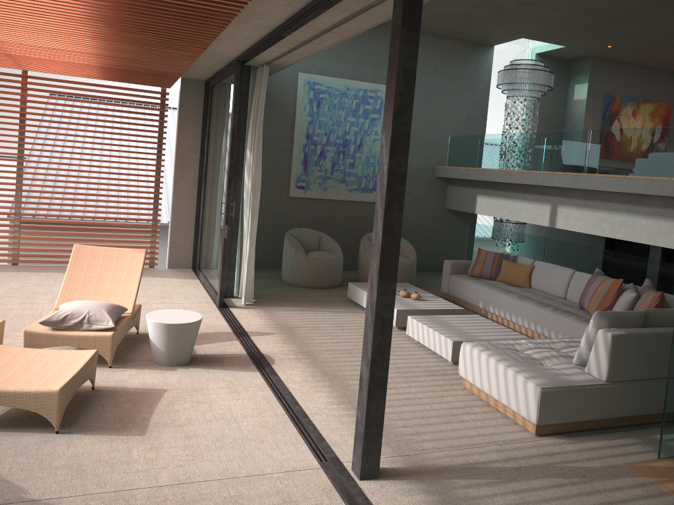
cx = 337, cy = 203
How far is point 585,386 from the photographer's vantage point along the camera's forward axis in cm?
418

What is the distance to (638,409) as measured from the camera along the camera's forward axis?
172 inches

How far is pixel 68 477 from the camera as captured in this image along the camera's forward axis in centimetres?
314

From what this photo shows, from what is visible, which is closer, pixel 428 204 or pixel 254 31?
pixel 254 31

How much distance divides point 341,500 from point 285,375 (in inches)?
71.2

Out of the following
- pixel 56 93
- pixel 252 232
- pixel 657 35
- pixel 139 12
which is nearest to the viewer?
pixel 139 12

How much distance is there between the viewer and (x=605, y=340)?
4.26 m

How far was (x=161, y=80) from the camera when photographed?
8.02 m

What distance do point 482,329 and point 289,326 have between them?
6.75 feet

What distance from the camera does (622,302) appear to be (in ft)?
19.7

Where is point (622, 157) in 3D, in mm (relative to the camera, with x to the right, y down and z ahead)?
(3437, -558, 7006)

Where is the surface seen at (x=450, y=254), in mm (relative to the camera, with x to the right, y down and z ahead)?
(2133, 948, 10926)

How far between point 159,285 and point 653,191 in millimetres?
6198

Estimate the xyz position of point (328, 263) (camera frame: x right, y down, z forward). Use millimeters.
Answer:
(-120, 869, 8471)

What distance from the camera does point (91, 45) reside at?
18.9 feet

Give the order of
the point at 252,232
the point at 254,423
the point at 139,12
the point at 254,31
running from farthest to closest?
1. the point at 252,232
2. the point at 254,31
3. the point at 139,12
4. the point at 254,423

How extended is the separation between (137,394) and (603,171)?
233 inches

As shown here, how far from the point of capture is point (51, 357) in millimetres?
4137

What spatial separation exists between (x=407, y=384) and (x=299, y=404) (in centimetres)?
107

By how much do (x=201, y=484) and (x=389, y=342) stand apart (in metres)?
1.29

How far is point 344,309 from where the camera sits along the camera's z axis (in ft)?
24.1

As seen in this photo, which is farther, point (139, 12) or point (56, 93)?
point (56, 93)

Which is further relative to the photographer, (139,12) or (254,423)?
(139,12)
